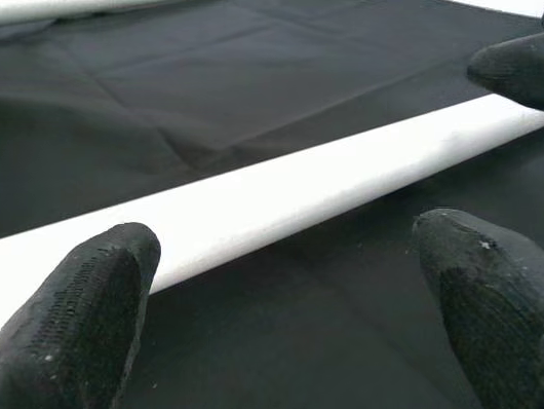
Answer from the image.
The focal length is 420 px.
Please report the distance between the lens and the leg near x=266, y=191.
7.1 inches
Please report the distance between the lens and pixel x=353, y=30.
20.3 inches
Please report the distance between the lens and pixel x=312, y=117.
13.5 inches
